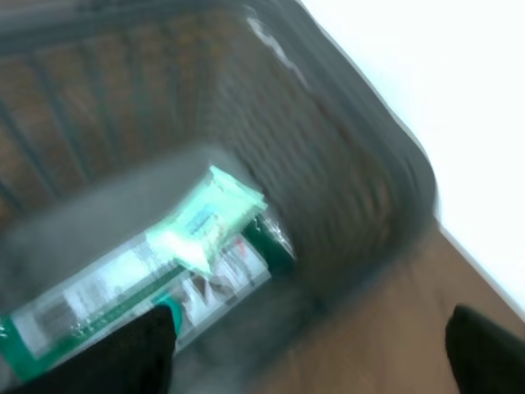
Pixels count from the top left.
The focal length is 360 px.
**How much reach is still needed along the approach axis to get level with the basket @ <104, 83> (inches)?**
10.5 in.

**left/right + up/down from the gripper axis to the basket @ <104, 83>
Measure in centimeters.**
18.9 cm to the left, then 2.4 cm up.

